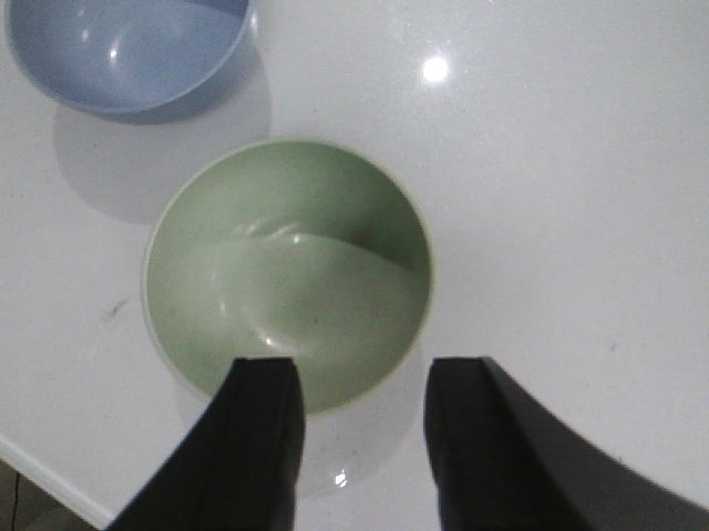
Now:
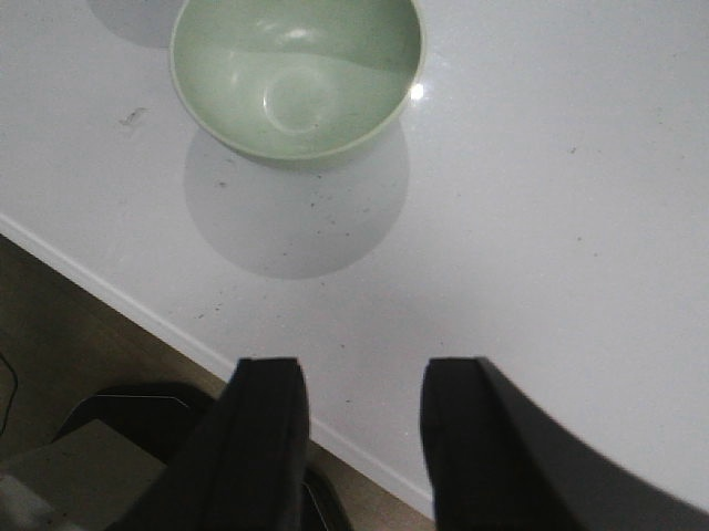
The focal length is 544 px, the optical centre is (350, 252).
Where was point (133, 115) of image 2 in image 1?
[112, 310]
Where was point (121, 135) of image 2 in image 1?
[100, 335]
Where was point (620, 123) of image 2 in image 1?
[667, 306]
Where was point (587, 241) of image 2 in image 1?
[630, 459]
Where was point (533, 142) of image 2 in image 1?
[563, 332]
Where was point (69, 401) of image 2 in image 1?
hidden
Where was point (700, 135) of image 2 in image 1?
out of view
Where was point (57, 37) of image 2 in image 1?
[25, 216]
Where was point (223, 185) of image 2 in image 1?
hidden
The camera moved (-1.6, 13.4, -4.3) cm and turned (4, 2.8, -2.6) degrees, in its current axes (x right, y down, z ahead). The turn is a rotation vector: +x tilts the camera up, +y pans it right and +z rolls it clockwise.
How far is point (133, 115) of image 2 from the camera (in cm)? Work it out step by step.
In image 1: (112, 310)
Lens distortion: small
Corrected for the turn = (112, 310) rotated by (-4, -2.8, 2.6) degrees = (74, 339)
Shift in y = 339 - 115 = 224 px
Pixels from centre = 339 - 252 = 87 px
Depth = (focal length * move down - pixels from centre * move ahead) / shift = (544 * 13.4 - 87 * (-4.3)) / 224 = (7289.6 - (-374.1)) / 224 = 7663.7 / 224 = 34.2 cm
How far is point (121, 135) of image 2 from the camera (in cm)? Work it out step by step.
In image 1: (100, 335)
Lens distortion: small
Corrected for the turn = (100, 335) rotated by (-4, -2.8, 2.6) degrees = (59, 364)
Shift in y = 364 - 135 = 229 px
Pixels from centre = 364 - 252 = 112 px
Depth = (focal length * move down - pixels from centre * move ahead) / shift = (544 * 13.4 - 112 * (-4.3)) / 229 = (7289.6 - (-481.6)) / 229 = 7771.2 / 229 = 33.9 cm
